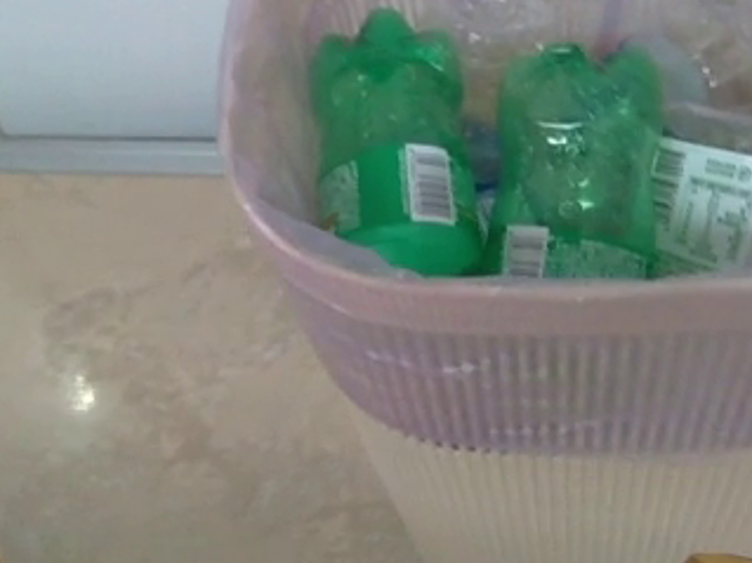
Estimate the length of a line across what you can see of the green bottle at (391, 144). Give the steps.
Real size: about 5.4 cm
Endpoints: (322, 149), (463, 139)
Apparent size = sqrt((463 - 322)^2 + (149 - 139)^2) = 141 px
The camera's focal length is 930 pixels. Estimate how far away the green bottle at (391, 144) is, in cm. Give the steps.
Depth = focal length * real size / apparent size = 930 * 5.4 / 141 = 35.6 cm
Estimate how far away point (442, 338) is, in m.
0.249
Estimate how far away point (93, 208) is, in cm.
73.3
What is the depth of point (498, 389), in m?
0.267
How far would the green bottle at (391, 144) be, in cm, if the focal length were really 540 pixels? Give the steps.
Depth = focal length * real size / apparent size = 540 * 5.4 / 141 = 20.7 cm
